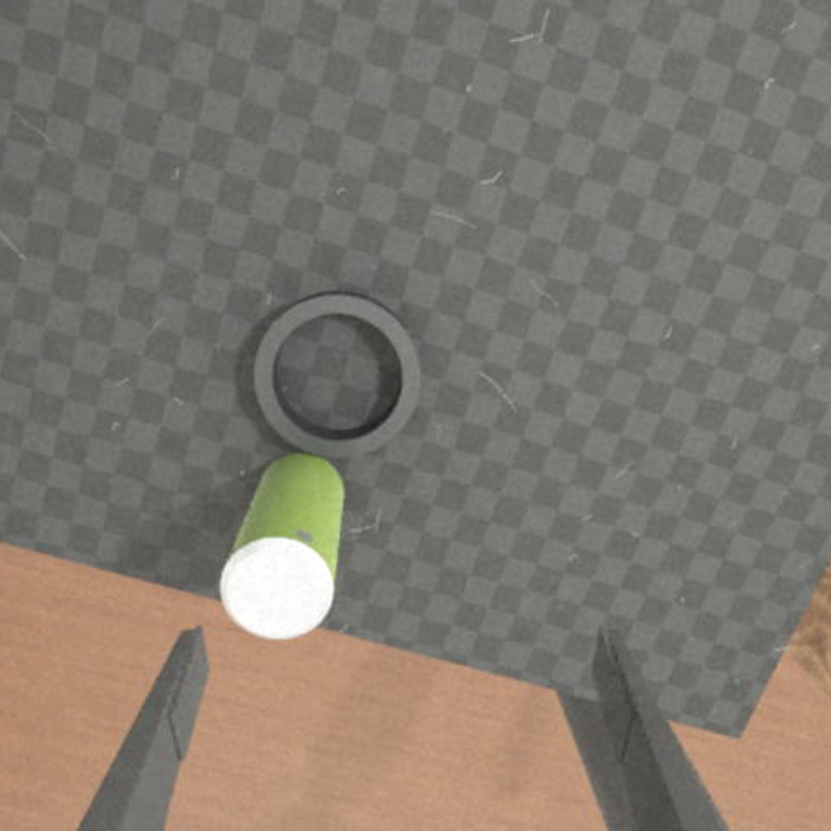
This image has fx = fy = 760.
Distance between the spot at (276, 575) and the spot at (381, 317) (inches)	6.3 inches
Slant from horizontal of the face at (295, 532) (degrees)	89°
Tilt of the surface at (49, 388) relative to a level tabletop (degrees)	0°
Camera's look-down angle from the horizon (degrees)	74°
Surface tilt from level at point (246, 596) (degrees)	0°
